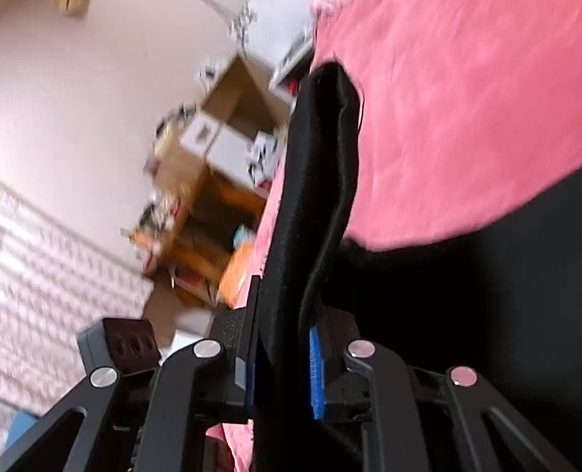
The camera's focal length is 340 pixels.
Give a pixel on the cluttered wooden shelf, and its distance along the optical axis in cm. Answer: 214,177, 167cm
